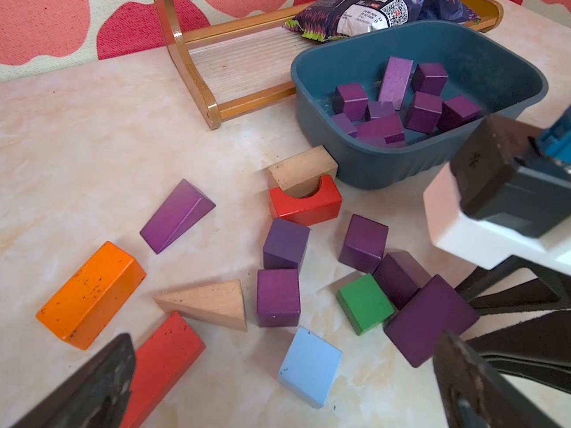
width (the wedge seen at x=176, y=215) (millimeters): 31
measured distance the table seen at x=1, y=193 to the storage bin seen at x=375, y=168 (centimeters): 35.1
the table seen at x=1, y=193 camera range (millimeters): 283
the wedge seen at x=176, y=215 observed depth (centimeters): 25.4
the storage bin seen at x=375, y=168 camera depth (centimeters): 25.5
